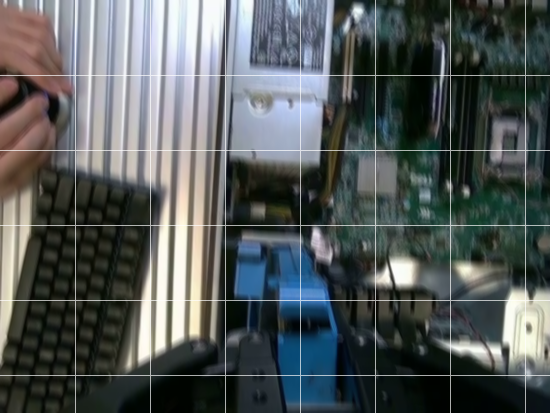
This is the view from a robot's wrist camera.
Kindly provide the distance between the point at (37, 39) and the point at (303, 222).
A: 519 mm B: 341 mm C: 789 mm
B: 341 mm

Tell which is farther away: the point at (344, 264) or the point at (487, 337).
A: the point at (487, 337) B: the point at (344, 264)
B: the point at (344, 264)

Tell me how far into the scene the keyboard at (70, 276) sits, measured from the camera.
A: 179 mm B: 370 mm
B: 370 mm

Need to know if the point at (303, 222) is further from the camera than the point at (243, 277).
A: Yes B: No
A: Yes

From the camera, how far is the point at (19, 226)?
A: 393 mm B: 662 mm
A: 393 mm

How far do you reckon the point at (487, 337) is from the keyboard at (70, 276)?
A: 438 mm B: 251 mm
A: 438 mm

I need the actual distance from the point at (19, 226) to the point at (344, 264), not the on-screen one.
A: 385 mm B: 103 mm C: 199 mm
A: 385 mm

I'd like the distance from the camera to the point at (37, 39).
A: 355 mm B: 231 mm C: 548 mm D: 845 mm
A: 355 mm

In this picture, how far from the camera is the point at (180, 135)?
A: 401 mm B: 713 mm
A: 401 mm

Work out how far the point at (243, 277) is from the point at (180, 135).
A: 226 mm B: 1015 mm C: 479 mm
A: 226 mm

